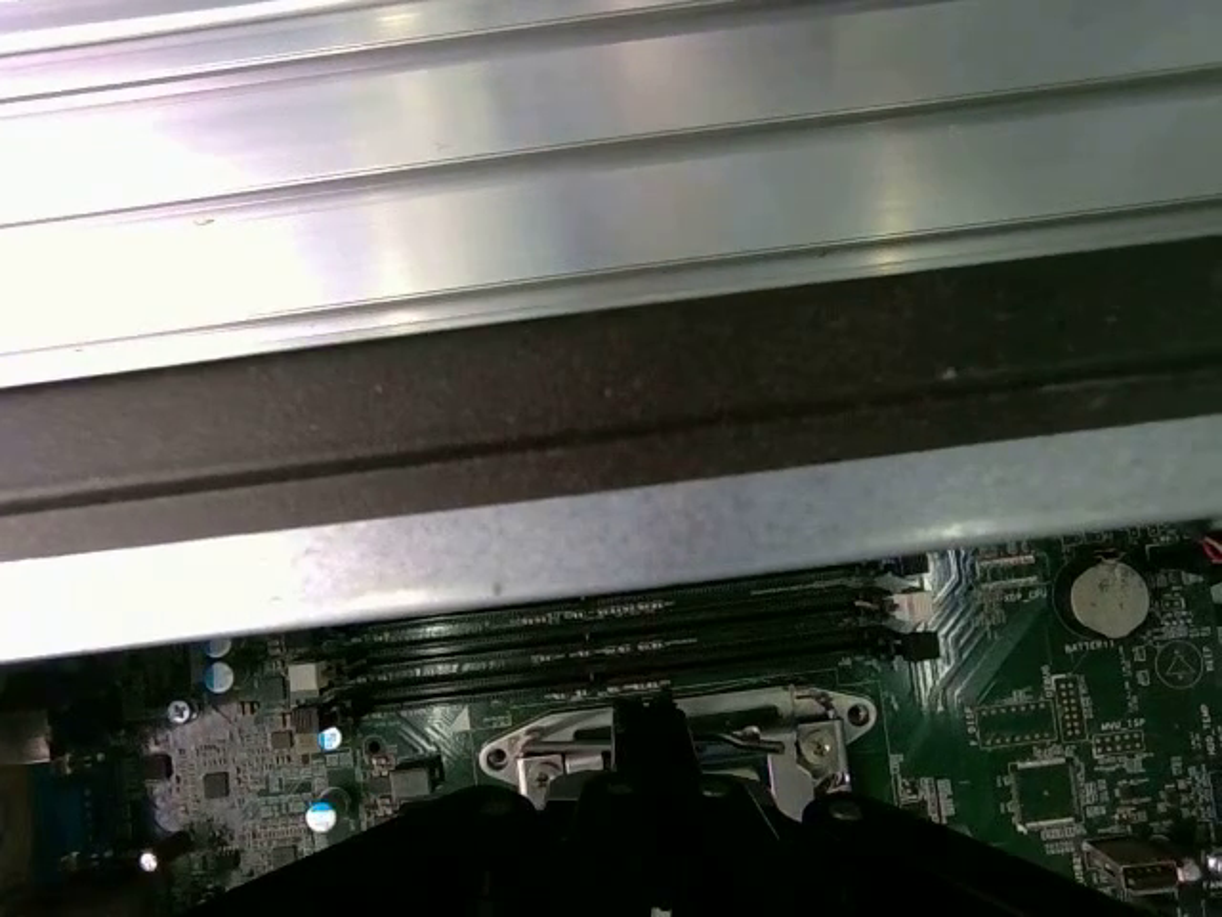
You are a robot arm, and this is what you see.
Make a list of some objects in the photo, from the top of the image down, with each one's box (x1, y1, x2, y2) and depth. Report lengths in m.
- silver metal profile: [0, 0, 1222, 386], 0.231 m
- silver metal profile: [0, 416, 1222, 663], 0.050 m
- green motherboard: [95, 527, 1222, 913], 0.194 m
- silver cylindrical capacitor: [202, 661, 235, 695], 0.192 m
- silver cylindrical capacitor: [306, 787, 349, 835], 0.189 m

